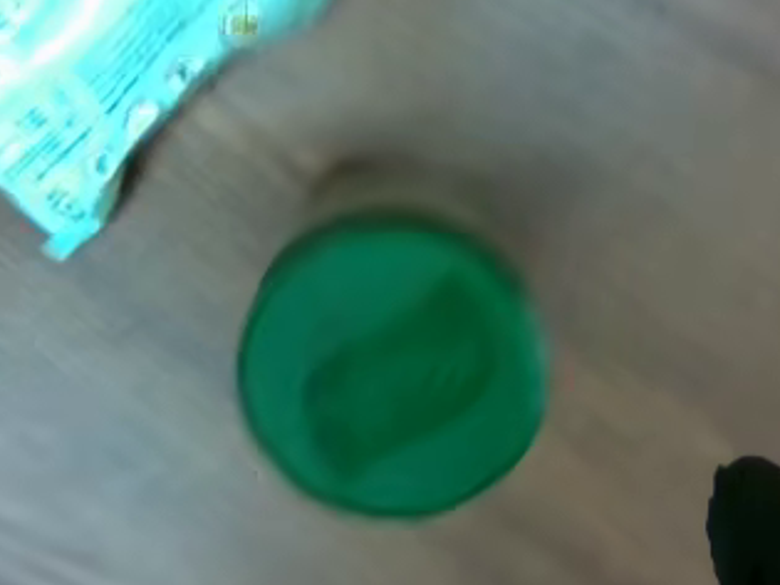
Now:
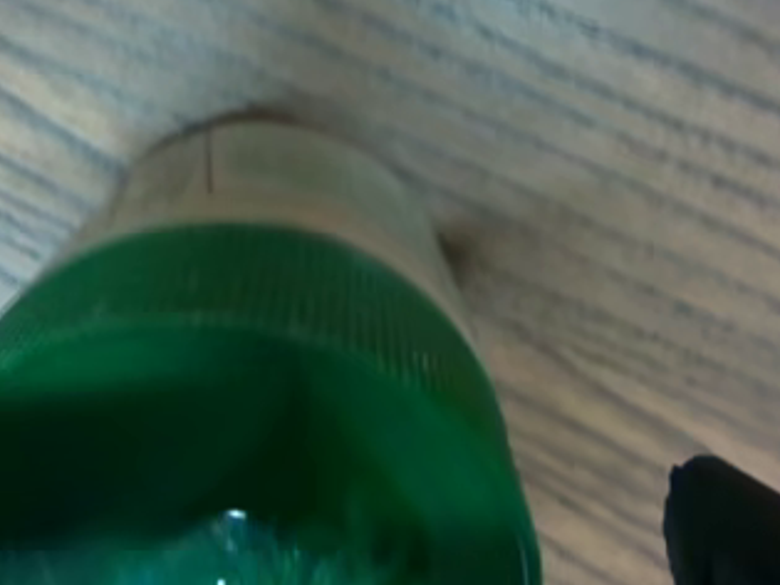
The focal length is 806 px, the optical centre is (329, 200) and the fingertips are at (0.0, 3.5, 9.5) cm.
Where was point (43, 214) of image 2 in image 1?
[258, 198]
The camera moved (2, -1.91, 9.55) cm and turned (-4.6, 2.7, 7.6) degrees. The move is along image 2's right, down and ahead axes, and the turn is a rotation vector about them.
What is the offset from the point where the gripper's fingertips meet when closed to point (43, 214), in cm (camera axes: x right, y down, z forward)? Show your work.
Same point in image 1: (258, 198)
Lens distortion: small
With the camera's turn undone = (258, 198) rotated by (4.6, -2.7, -7.6) degrees = (215, 145)
Shift in x = 215 - 43 = 172 px
Pixels from centre = 215 - 329 = -114 px
Depth = (focal length * move right - pixels from centre * move ahead) / shift = (806 * 2 - (-114) * 9.55) / 172 = (1612 - (-1088.7)) / 172 = 2700.7 / 172 = 15.7 cm
Right of the camera = (x - centre x) * depth / focal length = (43 - 329) * 15.7 / 806 = -5.6 cm
Down from the camera = (y - centre y) * depth / focal length = (214 - 200) * 15.7 / 806 = 0.3 cm
From the fingertips = (right, down, depth) - fingertips = (-5.6, 0.3, 15.7) - (0.0, 3.5, 9.5) = (-5.6, -3.2, 6.2) cm
Is that point where the fingertips would close? no
